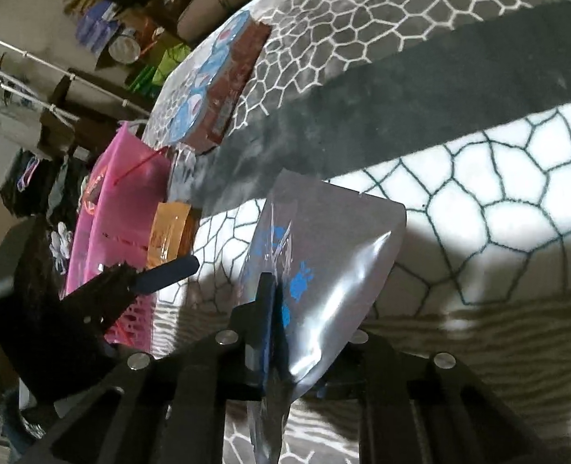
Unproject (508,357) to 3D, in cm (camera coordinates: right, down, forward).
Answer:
(10.3, 6.2, 9.4)

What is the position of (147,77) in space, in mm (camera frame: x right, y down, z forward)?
(-837, -907, 1387)

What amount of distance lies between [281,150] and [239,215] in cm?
6.8

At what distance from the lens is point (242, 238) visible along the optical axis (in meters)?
0.24

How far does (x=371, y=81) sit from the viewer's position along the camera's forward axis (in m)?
0.19

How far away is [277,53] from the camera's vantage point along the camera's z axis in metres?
0.29

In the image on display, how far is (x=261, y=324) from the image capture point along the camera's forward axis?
8.9cm

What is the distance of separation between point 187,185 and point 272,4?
317 millimetres

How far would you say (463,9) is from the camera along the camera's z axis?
13.8 centimetres

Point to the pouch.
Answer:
(328, 254)

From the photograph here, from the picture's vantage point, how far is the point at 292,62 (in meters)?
0.26

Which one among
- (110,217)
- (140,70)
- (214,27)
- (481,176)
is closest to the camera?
(481,176)

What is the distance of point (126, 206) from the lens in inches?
12.93

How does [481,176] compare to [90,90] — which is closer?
[481,176]

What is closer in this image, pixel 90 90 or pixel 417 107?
pixel 417 107

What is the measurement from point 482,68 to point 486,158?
0.07 meters

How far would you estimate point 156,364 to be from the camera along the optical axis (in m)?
0.07

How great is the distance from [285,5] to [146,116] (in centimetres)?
123.1
